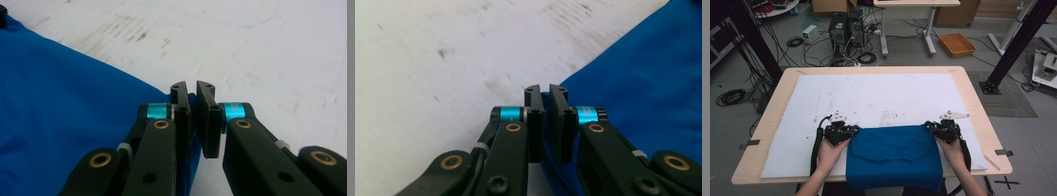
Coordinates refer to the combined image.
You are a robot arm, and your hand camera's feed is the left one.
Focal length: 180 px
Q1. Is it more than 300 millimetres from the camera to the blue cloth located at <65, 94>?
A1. no

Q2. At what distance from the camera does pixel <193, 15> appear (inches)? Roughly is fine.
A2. 9 inches

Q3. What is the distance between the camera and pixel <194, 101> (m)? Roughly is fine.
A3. 0.11 metres

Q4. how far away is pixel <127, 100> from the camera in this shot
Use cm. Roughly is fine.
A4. 15 centimetres

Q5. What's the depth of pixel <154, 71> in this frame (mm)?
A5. 172 millimetres

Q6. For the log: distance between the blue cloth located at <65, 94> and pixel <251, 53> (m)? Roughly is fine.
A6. 0.18 metres

